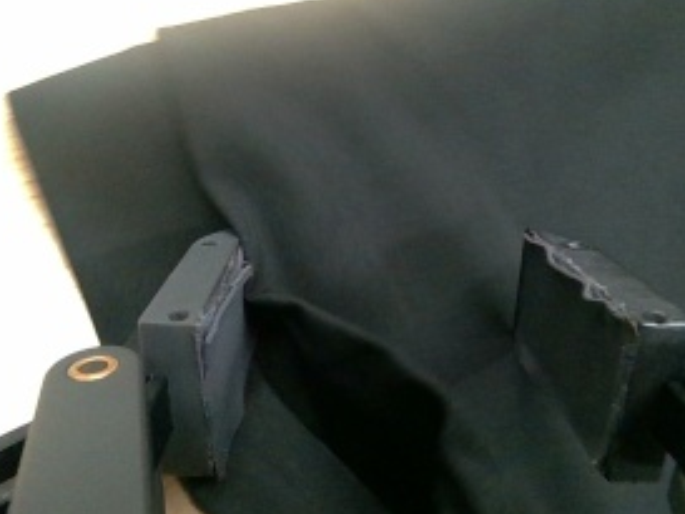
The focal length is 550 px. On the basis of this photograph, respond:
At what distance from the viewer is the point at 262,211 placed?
0.427ft

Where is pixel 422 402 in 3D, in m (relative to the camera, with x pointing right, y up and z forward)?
(0.015, -0.027, 0.102)

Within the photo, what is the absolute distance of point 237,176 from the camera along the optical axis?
133 millimetres

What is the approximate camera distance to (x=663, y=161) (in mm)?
188

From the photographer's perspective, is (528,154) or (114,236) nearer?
(114,236)

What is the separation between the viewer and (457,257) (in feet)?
0.47

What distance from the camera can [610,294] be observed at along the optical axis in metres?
0.08

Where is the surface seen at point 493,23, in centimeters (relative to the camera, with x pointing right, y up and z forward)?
(5.0, 7.7, 18.2)

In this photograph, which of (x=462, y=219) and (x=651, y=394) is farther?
(x=462, y=219)

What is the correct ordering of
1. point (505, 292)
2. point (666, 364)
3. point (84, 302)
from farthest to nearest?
point (505, 292), point (84, 302), point (666, 364)

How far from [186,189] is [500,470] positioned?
3.69 inches

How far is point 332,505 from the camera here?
0.320ft

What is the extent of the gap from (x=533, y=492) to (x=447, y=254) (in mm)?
60

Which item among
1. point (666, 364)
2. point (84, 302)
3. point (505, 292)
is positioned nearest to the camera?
point (666, 364)

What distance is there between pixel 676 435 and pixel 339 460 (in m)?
0.06

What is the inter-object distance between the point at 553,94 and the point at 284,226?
10.9 cm

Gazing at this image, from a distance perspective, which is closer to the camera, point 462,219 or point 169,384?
point 169,384

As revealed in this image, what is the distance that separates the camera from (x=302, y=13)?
0.17m

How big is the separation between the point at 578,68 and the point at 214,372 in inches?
6.63

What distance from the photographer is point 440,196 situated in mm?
155

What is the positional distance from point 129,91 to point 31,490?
107 millimetres

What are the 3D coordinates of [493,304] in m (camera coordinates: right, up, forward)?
(0.038, -0.012, 0.140)

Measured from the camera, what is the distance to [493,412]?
123 mm
